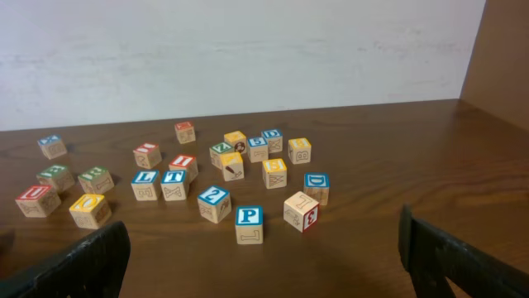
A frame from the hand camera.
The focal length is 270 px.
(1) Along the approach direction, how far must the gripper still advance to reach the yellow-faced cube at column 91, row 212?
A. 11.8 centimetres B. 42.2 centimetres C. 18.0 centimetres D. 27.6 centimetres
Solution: C
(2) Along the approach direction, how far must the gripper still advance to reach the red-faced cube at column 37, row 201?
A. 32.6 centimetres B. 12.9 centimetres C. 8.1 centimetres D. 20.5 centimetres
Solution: D
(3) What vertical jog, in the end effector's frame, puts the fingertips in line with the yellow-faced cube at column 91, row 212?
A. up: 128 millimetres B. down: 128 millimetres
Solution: B
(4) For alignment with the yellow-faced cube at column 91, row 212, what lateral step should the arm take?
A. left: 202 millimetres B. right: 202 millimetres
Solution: A
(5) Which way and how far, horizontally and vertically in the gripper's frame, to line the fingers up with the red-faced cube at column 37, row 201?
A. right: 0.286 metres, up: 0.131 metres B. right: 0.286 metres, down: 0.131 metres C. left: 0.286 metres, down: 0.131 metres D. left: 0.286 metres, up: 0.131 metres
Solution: C
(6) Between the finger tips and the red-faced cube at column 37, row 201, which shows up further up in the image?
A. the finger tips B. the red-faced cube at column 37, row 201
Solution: B
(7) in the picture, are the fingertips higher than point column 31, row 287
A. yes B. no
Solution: A
